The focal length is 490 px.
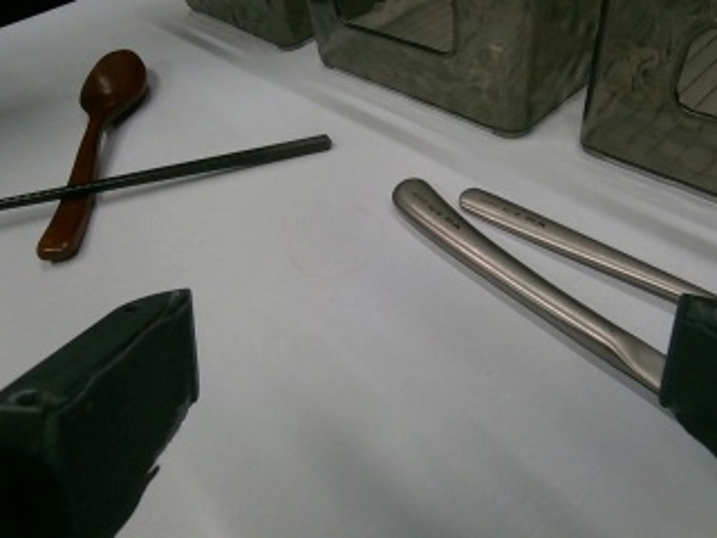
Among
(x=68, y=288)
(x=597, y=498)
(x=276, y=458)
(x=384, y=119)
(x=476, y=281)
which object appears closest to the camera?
(x=597, y=498)

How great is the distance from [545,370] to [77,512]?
124mm

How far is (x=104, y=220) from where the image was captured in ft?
0.766

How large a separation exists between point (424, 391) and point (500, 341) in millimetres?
29

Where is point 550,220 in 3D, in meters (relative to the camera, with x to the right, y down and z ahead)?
(0.071, -0.018, 0.178)

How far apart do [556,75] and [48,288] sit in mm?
237

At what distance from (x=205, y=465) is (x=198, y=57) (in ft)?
0.940

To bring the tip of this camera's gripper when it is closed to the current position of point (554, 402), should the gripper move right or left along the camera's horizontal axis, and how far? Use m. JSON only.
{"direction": "right", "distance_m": 0.043}

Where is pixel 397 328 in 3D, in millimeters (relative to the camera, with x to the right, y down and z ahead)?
(13, 20, 164)

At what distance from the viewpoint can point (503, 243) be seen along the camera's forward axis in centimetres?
18.0

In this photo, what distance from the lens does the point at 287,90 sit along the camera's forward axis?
0.927 feet

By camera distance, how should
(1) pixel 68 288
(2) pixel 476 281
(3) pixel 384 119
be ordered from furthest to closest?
(3) pixel 384 119 → (1) pixel 68 288 → (2) pixel 476 281

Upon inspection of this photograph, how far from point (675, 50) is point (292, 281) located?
0.504 ft

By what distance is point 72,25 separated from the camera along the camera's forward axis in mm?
425

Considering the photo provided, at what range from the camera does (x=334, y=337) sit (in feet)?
0.545

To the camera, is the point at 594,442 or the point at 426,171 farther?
the point at 426,171

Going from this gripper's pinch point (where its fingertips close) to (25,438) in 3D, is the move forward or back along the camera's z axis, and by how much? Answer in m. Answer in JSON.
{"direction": "back", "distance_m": 0.057}

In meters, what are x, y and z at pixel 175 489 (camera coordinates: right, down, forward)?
(-0.053, 0.064, 0.142)

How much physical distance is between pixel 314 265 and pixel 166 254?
0.068 metres

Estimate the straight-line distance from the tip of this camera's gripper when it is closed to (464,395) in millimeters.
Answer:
47

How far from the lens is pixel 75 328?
192mm

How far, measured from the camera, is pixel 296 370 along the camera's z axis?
0.526 ft

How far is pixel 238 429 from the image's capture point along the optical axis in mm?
151

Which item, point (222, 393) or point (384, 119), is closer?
point (222, 393)

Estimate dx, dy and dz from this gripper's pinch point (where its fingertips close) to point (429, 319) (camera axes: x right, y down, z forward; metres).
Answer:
(0.011, 0.008, 0.052)

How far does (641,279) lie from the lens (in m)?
0.155

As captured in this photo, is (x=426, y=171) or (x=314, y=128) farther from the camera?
(x=314, y=128)
